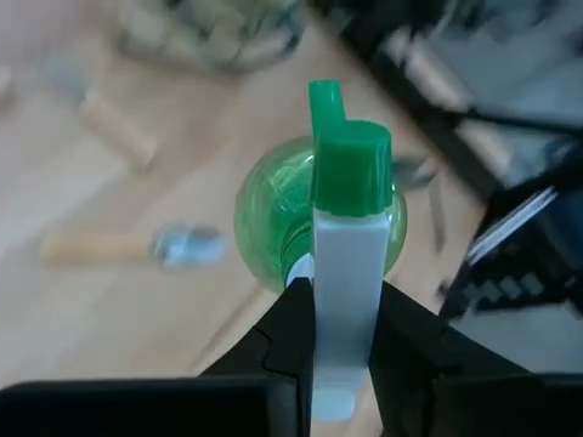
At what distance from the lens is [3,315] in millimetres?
328

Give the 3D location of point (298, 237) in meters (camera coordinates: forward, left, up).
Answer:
(0.133, -0.002, -0.006)

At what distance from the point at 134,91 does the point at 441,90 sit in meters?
0.54

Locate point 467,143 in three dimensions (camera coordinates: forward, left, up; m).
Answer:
(0.690, -0.310, 0.132)

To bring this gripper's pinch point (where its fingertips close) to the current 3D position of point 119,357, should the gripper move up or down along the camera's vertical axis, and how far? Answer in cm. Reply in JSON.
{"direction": "down", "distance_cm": 10.7}

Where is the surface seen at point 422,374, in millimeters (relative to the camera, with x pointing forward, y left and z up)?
(62, -21, -25)

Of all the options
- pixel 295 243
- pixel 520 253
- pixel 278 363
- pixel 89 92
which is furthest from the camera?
pixel 520 253

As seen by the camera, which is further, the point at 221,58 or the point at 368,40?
the point at 368,40

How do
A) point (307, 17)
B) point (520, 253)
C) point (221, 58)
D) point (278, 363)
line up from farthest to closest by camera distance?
point (520, 253), point (307, 17), point (221, 58), point (278, 363)

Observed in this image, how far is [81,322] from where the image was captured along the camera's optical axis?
1.157 ft

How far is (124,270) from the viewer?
15.06 inches

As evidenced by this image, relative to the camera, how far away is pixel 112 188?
40.0 cm

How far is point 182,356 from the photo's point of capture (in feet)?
1.26

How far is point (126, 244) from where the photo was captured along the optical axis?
391mm

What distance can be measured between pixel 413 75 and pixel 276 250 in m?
0.62

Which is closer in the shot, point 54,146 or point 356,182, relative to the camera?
point 356,182

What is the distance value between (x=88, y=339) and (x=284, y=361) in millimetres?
351

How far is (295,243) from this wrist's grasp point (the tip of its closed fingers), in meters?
0.03

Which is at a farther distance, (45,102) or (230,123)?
(230,123)

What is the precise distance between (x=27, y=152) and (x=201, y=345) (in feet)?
0.82

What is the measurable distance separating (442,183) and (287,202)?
572mm

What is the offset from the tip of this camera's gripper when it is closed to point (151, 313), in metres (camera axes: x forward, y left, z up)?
(0.273, 0.148, -0.073)

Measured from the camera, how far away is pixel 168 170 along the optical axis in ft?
1.43

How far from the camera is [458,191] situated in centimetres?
66.5

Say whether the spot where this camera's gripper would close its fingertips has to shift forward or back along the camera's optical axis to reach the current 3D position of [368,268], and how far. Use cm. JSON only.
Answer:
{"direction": "back", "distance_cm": 3.0}

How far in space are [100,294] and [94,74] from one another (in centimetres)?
23.7

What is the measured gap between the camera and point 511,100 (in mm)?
2323
